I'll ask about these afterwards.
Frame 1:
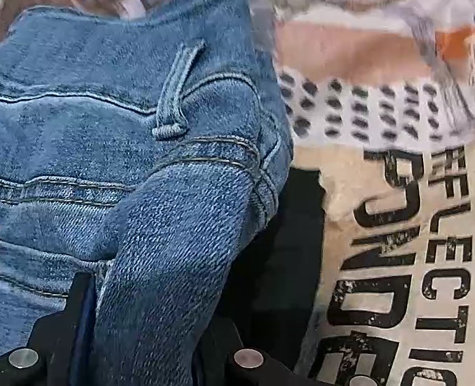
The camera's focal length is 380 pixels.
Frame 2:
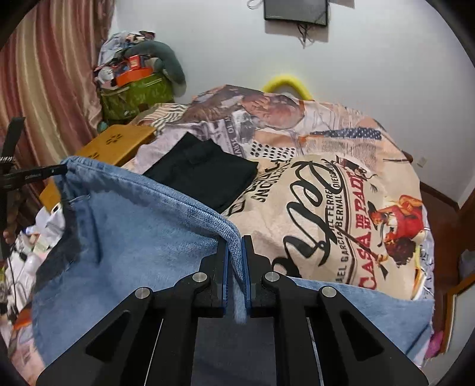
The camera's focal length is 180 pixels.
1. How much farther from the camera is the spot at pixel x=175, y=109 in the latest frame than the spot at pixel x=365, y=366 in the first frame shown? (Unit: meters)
0.705
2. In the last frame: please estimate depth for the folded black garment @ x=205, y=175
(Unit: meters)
0.414
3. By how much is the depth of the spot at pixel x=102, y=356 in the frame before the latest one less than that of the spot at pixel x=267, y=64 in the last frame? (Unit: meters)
0.929
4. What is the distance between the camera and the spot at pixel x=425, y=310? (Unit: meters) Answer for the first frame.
0.130
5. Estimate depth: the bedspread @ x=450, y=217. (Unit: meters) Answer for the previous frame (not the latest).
0.154
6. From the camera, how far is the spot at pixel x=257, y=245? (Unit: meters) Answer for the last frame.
0.217
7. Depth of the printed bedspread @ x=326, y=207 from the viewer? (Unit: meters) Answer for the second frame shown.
0.246
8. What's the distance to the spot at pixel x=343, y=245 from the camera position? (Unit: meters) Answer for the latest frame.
0.217
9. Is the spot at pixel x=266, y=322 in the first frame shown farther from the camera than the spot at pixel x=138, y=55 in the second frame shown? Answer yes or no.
no
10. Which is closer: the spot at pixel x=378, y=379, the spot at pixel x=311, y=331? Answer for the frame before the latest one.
spot at pixel x=378, y=379
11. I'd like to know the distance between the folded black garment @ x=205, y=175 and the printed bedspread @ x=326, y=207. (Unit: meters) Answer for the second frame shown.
0.271
